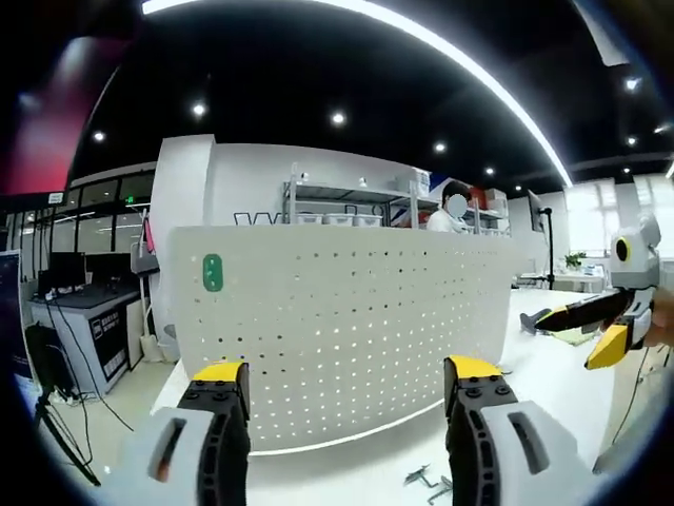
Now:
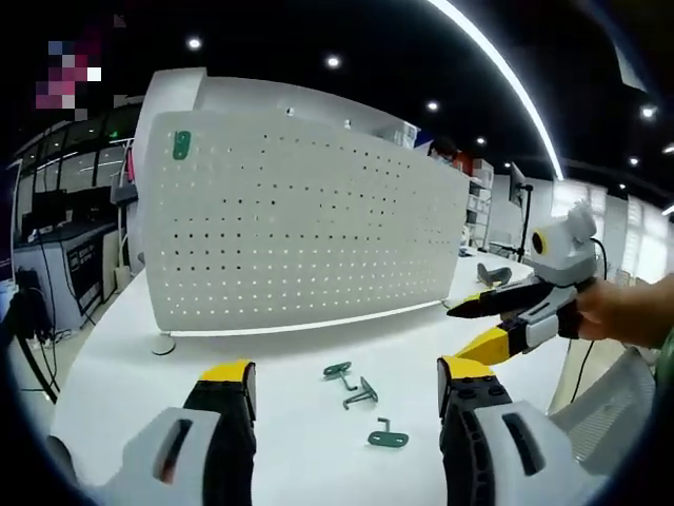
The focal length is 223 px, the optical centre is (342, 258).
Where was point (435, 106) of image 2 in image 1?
[442, 147]
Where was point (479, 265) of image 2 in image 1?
[521, 314]
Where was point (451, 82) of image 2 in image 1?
[452, 118]
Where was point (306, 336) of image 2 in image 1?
[377, 441]
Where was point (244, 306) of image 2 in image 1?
[312, 427]
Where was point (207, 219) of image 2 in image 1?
[262, 356]
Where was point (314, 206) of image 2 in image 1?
[378, 324]
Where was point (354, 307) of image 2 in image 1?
[419, 403]
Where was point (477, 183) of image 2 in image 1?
[494, 215]
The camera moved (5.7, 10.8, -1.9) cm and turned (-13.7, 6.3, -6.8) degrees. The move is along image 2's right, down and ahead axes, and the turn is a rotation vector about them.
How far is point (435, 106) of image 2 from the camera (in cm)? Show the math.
In image 1: (442, 147)
Lens distortion: too large to triangulate
Depth by eye: about 275.0 cm
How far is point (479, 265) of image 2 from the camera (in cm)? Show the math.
In image 1: (521, 314)
Lens distortion: too large to triangulate
Depth by eye: about 79.7 cm
